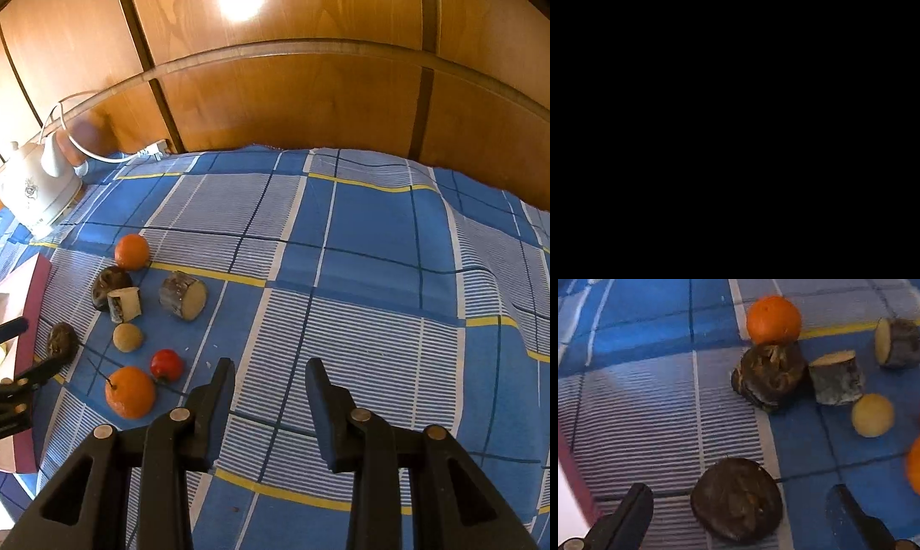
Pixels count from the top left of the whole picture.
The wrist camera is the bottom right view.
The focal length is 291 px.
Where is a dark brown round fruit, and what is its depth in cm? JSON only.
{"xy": [737, 500], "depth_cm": 13.4}
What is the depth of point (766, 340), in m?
0.192
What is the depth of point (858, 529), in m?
0.075
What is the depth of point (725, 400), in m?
0.192
